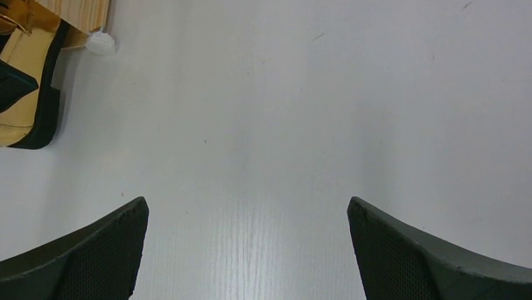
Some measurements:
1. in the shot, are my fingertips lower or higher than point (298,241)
Higher
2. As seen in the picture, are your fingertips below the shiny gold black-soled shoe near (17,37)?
Yes
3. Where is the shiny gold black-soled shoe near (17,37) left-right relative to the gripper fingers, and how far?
Left: 10.4 in
